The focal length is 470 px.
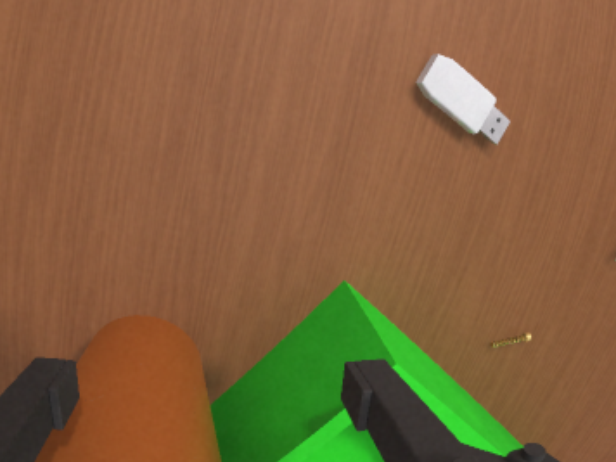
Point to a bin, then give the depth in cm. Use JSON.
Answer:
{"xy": [310, 412], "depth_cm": 15.0}

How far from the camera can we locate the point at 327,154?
0.573 feet

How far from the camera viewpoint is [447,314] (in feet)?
0.696

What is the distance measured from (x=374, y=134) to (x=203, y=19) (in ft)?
0.250

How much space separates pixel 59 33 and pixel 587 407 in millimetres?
369

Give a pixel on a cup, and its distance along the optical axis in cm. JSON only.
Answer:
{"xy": [130, 447], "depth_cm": 10.2}

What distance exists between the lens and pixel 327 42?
0.161 metres

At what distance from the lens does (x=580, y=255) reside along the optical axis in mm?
221

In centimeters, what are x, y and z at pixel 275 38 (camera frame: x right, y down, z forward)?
(-1.0, -6.8, 15.6)

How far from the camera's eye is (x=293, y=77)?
16.2cm

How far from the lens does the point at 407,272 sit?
20.0 cm

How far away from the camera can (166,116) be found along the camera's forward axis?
0.157m

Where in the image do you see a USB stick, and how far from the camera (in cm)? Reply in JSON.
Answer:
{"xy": [462, 97], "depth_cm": 17.1}

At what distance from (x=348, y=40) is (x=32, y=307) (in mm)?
167

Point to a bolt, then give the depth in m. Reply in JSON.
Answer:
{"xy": [513, 340], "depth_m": 0.224}

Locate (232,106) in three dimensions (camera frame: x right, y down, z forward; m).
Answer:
(-0.026, -0.045, 0.161)

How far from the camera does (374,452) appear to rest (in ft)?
0.759
